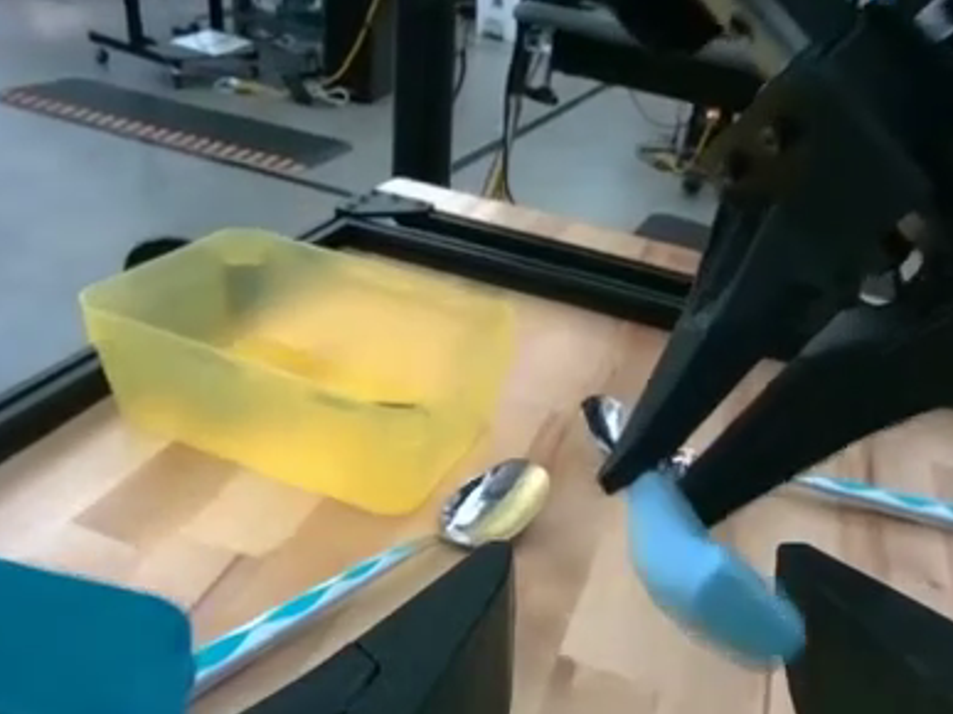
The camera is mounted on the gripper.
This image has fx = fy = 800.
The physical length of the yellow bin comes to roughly 20.0 centimeters.
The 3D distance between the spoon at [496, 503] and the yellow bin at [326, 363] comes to 17.0 centimeters.
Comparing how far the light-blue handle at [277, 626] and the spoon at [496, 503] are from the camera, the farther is the spoon.
